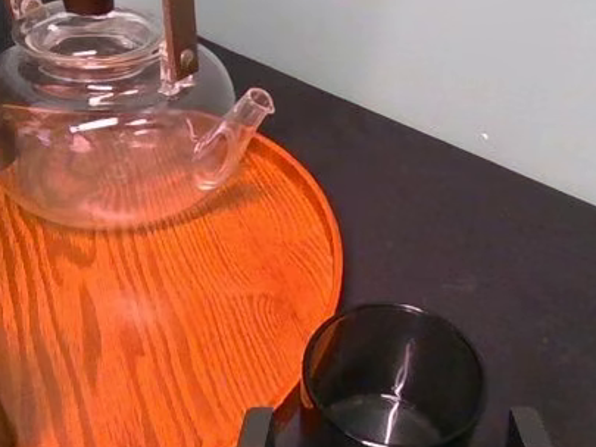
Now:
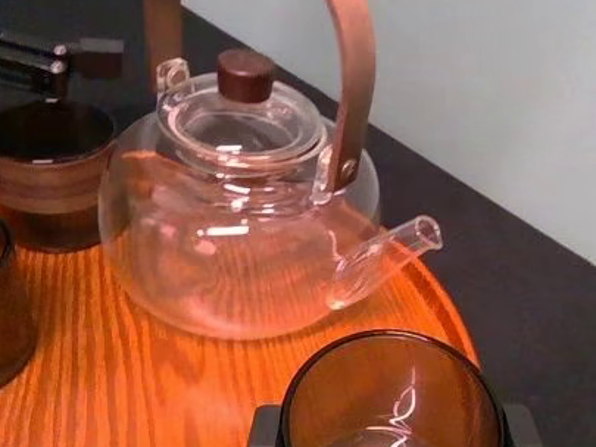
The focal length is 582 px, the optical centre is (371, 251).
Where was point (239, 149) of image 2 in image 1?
[93, 54]
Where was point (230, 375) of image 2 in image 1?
[120, 257]
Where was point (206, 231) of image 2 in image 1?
[78, 127]
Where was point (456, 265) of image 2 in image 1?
[328, 161]
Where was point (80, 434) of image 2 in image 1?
out of view
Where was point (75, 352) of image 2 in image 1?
out of view
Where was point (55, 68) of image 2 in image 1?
out of view
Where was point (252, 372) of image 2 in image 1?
[140, 254]
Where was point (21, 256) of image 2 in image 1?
out of view
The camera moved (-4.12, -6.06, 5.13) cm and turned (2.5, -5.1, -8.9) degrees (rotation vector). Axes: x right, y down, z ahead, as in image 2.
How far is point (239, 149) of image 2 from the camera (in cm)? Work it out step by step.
In image 1: (93, 54)
Lens distortion: small
Corrected for the turn = (93, 54) rotated by (-2.5, 5.1, 8.9) degrees = (187, 54)
Parallax in y = 54 - 149 = -95 px
Pixels from centre = 54 - 251 = -197 px
Depth = (focal length · move down - pixels from centre · move ahead) / parallax = (582 · (-6.06) - (-197) · 5.13) / (-95) = (-3526.92 - (-1010.61)) / (-95) = -2516.31 / (-95) = 26.5 cm
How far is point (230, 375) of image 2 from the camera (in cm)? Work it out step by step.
In image 1: (120, 257)
Lens distortion: small
Corrected for the turn = (120, 257) rotated by (-2.5, 5.1, 8.9) degrees = (179, 248)
Parallax in y = 248 - 375 = -127 px
Pixels from centre = 248 - 251 = -3 px
Depth = (focal length · move down - pixels from centre · move ahead) / parallax = (582 · (-6.06) - (-3) · 5.13) / (-127) = (-3526.92 - (-15.39)) / (-127) = -3511.53 / (-127) = 27.6 cm
